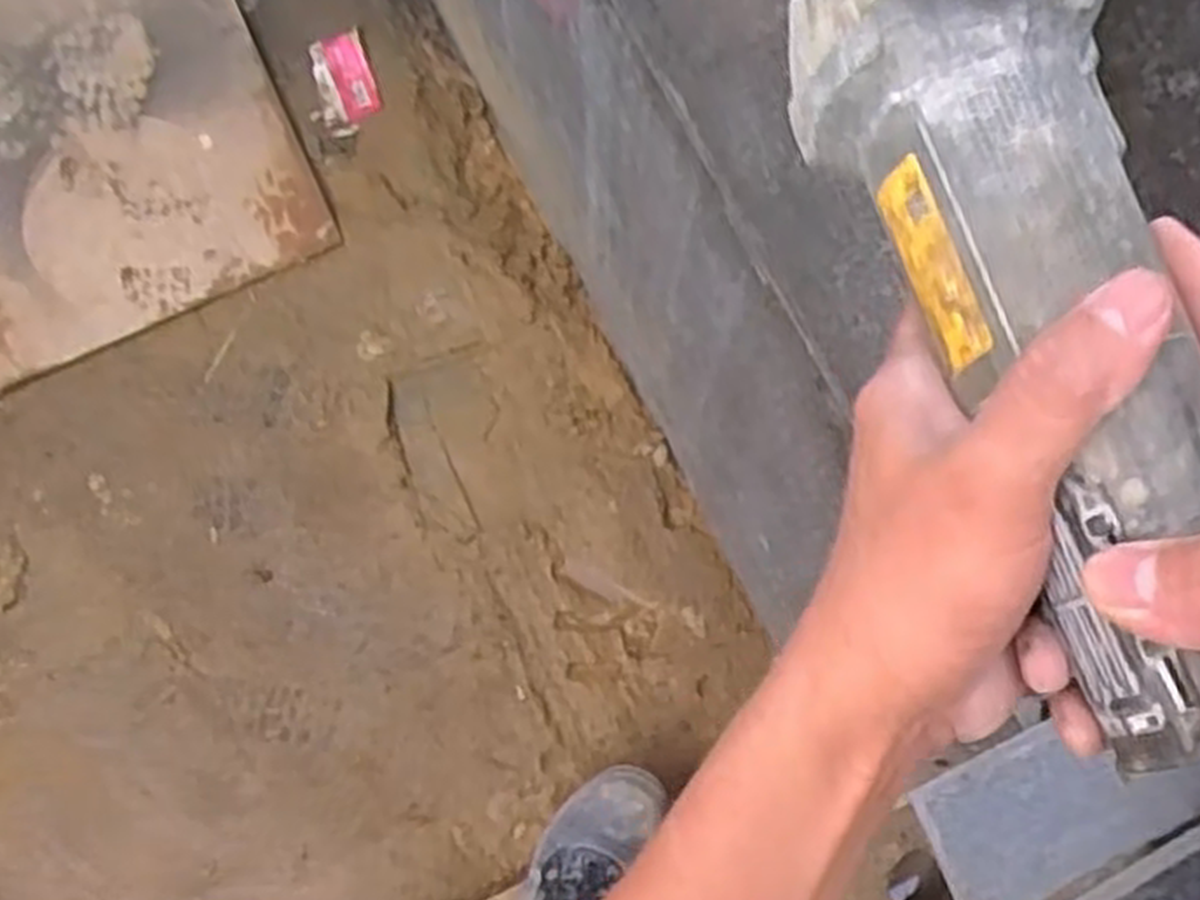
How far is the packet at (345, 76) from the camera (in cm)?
141.1
